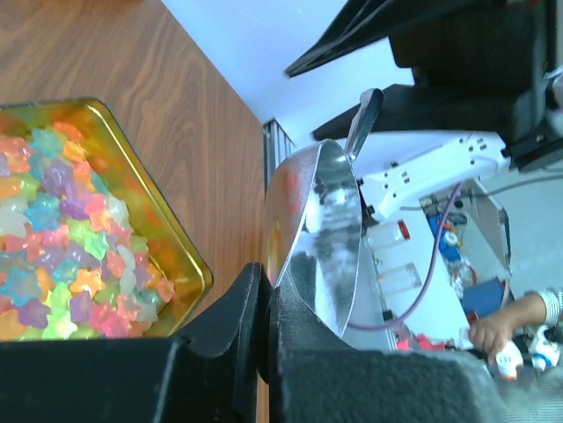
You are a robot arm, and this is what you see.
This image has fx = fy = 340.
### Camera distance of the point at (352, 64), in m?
About 0.676 m

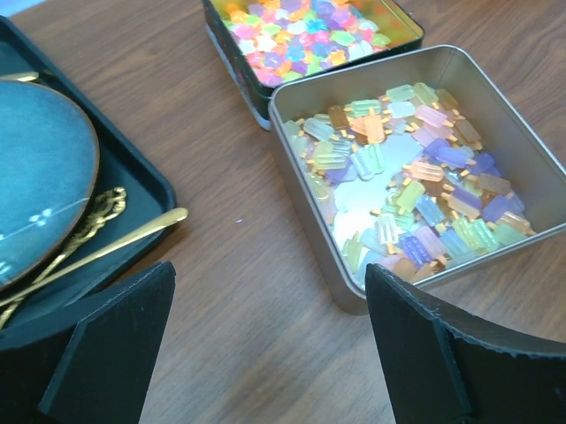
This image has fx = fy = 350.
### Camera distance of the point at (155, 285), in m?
About 0.126 m

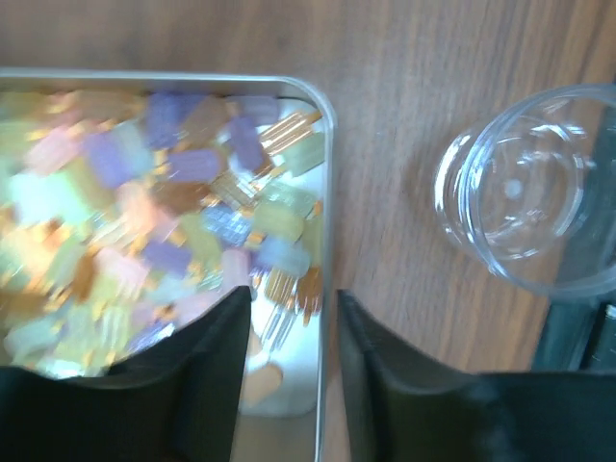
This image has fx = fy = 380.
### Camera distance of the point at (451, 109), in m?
About 0.194 m

